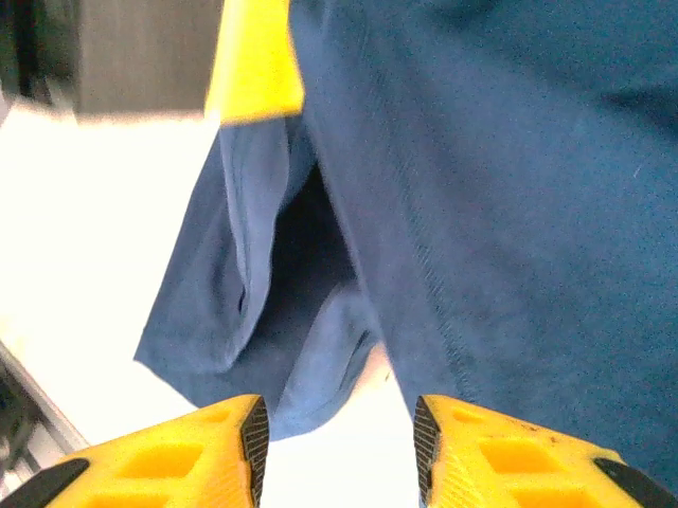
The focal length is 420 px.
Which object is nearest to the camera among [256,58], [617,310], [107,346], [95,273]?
[256,58]

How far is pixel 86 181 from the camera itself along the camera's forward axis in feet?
1.346

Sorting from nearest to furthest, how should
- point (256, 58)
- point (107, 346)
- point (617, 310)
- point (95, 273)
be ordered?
point (256, 58) < point (617, 310) < point (107, 346) < point (95, 273)

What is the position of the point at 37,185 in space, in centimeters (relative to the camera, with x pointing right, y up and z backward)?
(-33.5, 8.1, -45.8)

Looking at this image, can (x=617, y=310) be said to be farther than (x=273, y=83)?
Yes

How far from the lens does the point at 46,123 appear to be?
1.626ft

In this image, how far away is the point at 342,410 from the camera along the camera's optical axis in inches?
8.66

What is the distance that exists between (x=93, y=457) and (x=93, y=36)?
9.1 centimetres

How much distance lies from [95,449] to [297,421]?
0.160 m

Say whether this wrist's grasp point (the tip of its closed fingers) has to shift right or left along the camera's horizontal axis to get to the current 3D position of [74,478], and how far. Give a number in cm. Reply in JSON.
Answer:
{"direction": "left", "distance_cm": 3.9}

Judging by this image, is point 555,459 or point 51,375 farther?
point 51,375

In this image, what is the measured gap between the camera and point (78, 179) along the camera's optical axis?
0.418 metres

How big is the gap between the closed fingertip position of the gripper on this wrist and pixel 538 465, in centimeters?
4.1

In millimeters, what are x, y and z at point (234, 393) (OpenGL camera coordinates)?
(-64, -82, -253)

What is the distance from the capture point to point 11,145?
0.523 meters

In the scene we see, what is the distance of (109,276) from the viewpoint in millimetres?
347

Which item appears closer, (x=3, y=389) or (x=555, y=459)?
(x=555, y=459)

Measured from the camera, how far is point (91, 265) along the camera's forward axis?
365 mm

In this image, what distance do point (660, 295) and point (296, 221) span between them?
0.599 ft

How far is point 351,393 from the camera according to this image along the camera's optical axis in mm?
218

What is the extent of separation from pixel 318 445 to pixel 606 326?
0.149 m

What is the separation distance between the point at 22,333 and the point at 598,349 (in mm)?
458

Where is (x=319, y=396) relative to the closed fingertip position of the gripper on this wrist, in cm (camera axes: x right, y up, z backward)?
(-1.0, -3.1, -10.8)

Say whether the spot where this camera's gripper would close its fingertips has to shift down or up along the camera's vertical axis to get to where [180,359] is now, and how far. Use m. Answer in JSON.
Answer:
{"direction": "down", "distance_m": 0.033}

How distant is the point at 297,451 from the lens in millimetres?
225

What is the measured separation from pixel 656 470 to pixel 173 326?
0.274 metres

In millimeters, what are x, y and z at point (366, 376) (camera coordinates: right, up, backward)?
(14, -62, -219)
